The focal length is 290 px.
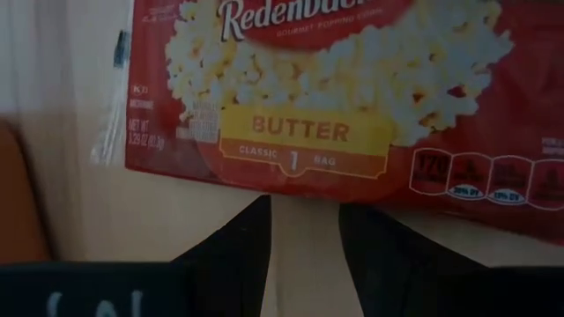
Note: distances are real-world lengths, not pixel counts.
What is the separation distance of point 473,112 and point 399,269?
0.047m

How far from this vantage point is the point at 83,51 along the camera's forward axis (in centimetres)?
14.0

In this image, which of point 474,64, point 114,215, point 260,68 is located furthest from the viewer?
point 114,215

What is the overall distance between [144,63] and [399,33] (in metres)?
0.098

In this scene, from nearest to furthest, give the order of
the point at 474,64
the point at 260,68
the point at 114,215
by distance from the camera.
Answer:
the point at 474,64 → the point at 260,68 → the point at 114,215

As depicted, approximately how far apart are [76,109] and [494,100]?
6.89 inches

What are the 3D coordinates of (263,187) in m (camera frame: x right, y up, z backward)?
(-0.007, -0.009, -0.100)

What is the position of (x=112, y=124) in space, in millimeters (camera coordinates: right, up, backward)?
(-82, 18, -135)

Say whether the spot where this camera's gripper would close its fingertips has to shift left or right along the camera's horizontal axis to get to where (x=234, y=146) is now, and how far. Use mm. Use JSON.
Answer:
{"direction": "left", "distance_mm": 28}

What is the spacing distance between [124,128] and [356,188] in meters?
0.109

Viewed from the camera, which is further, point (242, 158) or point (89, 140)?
point (89, 140)

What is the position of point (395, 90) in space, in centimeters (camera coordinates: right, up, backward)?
(3.2, 2.1, -8.3)

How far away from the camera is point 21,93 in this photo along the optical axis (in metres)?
0.156

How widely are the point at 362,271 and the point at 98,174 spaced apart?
130 millimetres

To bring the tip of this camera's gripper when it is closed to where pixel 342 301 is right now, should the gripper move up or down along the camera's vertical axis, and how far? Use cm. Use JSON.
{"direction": "down", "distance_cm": 3.2}

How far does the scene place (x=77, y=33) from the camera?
0.141m

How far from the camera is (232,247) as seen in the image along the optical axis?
0.065 metres

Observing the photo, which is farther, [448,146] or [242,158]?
[242,158]

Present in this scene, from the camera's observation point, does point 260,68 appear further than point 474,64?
Yes

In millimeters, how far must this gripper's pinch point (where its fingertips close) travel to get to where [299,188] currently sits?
18

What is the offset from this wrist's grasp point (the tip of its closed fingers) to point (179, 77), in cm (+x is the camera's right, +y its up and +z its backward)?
(-5.1, 5.2, -0.1)

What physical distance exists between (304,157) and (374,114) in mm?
25

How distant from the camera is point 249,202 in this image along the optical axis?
113mm

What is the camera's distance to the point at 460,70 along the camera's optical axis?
77 mm

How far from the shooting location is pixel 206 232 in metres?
0.120

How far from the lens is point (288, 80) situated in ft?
0.309

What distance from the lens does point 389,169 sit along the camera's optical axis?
0.278 ft
